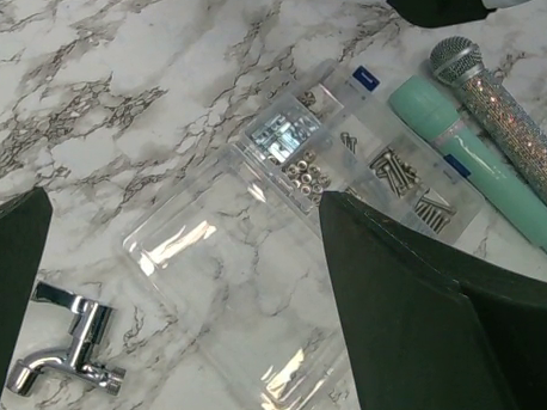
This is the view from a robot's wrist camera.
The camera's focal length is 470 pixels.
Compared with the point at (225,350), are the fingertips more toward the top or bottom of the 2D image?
Top.

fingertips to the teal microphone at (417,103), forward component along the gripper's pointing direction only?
24.6 centimeters.

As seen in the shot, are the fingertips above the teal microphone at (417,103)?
No.

